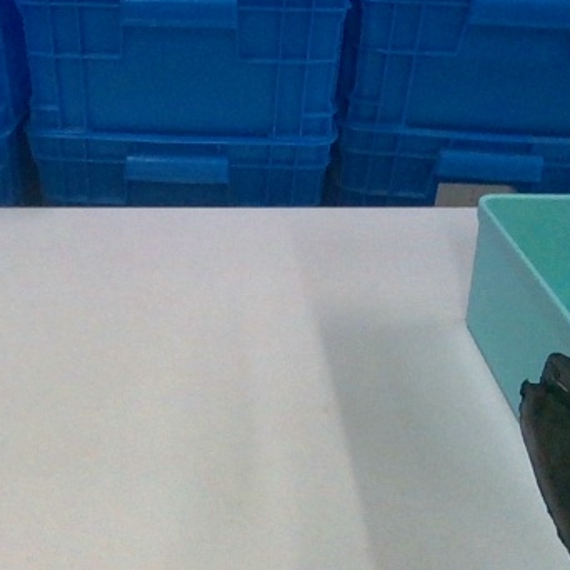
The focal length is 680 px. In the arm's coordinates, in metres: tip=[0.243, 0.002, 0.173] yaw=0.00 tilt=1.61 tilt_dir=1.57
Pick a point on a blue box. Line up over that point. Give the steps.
Blue box: pixel (507, 285)
Spot straight below the gripper: below the picture
Offset right in the picture ≈ 0.182 m
Offset up in the picture ≈ 0.271 m
Picture right, in the arm's axes = (cos(yaw), sin(yaw)) = (cos(0.00), sin(0.00)) = (1.000, 0.000)
Picture up, in the arm's axes = (-sin(yaw), cos(yaw)) = (0.000, 1.000)
Move = offset right × picture right + offset up × picture up = 0.182 × (1.000, 0.000) + 0.271 × (0.000, 1.000) = (0.182, 0.271) m
Goal = tip + move = (0.243, 0.002) + (0.182, 0.271) = (0.425, 0.273) m
Length of the move = √(0.182² + 0.271²) = 0.326 m
Lined up before the move (within 0.02 m)? 0.326 ≥ 0.02, so no
